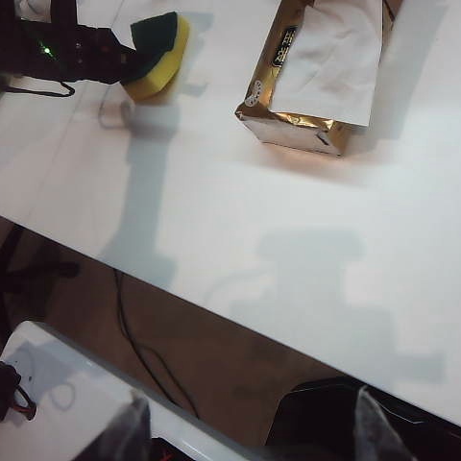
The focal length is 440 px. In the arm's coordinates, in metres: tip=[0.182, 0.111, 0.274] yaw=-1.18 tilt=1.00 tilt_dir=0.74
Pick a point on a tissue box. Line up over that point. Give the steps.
Tissue box: pixel (303, 132)
Going straight down, the gripper lands at: (455, 399)
Gap right in the image ~ -0.093 m
Gap up in the image ~ 0.212 m
Image right, in the arm's axes = (cos(yaw), sin(yaw)) = (cos(-1.18), sin(-1.18)) = (0.381, -0.925)
Image up, in the arm's axes = (-sin(yaw), cos(yaw)) = (0.925, 0.381)
Move = gap right * image right + gap up * image up = -0.093 * (0.381, -0.925) + 0.212 * (0.925, 0.381) = (0.161, 0.167) m
New position = tip + move = (0.182, 0.111) + (0.161, 0.167) = (0.343, 0.278) m
Distance to move = sqrt(0.161**2 + 0.167**2) = 0.232 m
Lined up already (within 0.02 m)? 0.232 >= 0.02, so no
